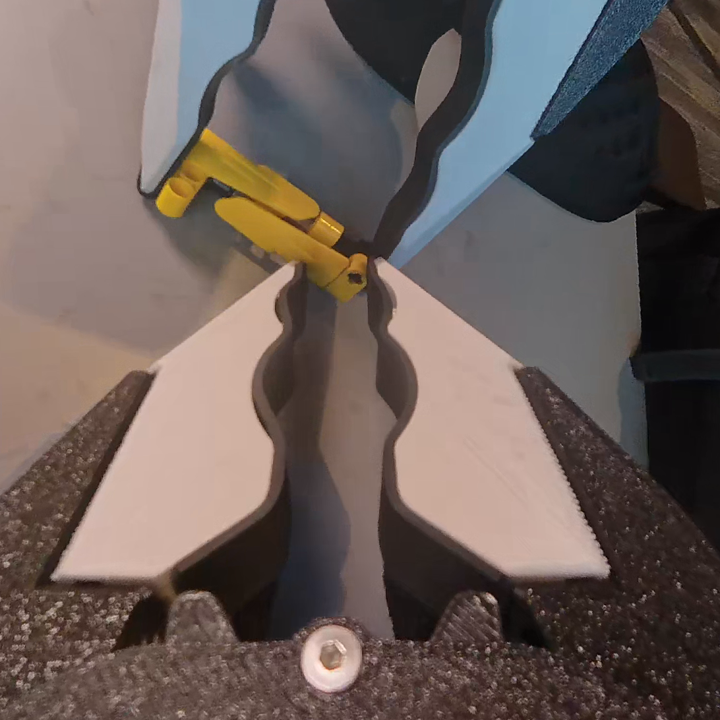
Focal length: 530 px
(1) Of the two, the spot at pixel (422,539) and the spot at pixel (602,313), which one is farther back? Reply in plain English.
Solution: Of the spot at pixel (422,539) and the spot at pixel (602,313), the one with the larger depth is the spot at pixel (602,313).
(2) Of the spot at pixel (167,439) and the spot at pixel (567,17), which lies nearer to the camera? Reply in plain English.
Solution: The nearer to the camera, of the spot at pixel (167,439) and the spot at pixel (567,17), is the spot at pixel (167,439).
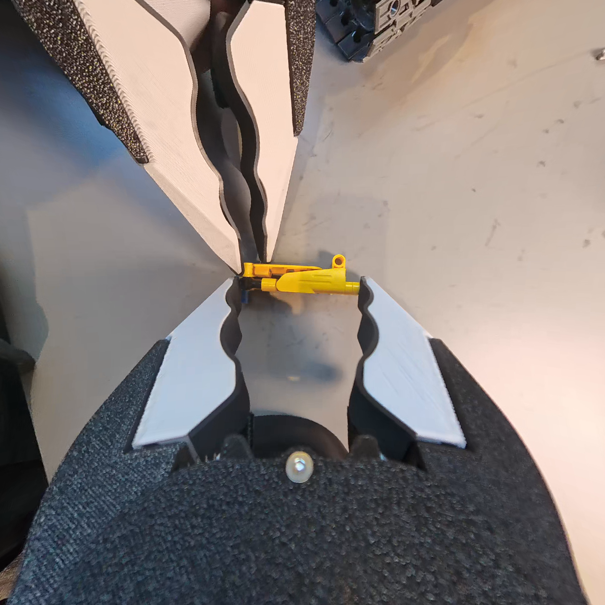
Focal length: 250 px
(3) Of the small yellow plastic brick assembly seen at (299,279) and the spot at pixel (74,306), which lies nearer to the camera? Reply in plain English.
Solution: The nearer to the camera, of the small yellow plastic brick assembly seen at (299,279) and the spot at pixel (74,306), is the small yellow plastic brick assembly seen at (299,279).
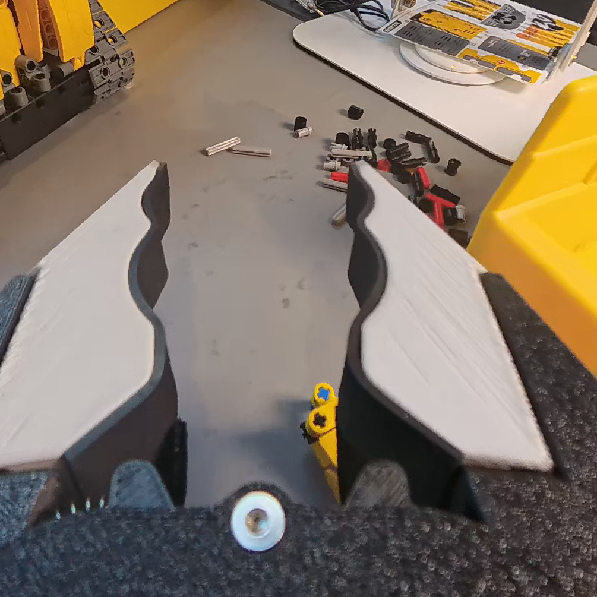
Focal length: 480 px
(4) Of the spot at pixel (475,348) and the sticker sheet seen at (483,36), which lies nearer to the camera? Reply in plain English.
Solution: The nearer to the camera, of the spot at pixel (475,348) and the sticker sheet seen at (483,36), is the spot at pixel (475,348).
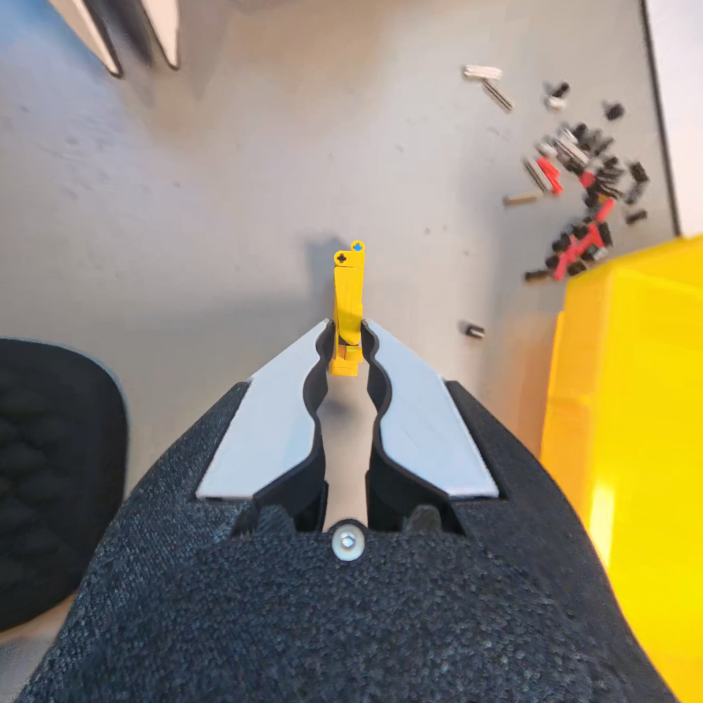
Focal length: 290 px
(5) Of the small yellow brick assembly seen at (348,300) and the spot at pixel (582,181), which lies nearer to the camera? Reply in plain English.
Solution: The nearer to the camera, of the small yellow brick assembly seen at (348,300) and the spot at pixel (582,181), is the small yellow brick assembly seen at (348,300).
